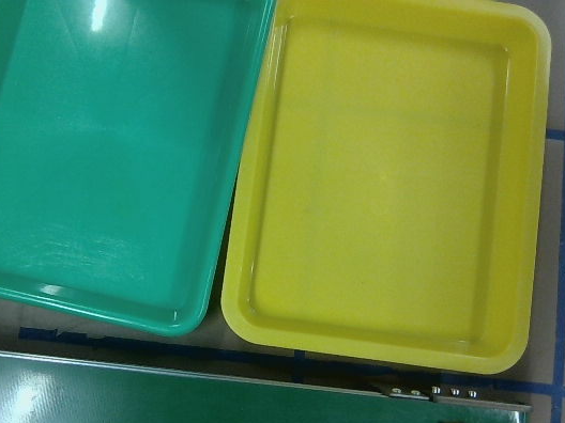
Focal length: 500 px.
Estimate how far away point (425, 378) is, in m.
0.441
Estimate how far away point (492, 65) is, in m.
0.465
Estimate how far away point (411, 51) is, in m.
0.464
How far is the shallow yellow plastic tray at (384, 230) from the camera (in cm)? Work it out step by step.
Physical size ≈ 25.6 cm
Edge pixels: (243, 158), (538, 192)
Size in the image = √((538 - 243)² + (192 - 158)²) = 297 px
Depth = focal length × physical size / size in the image = 500 × 25.6 / 297 = 43.1 cm
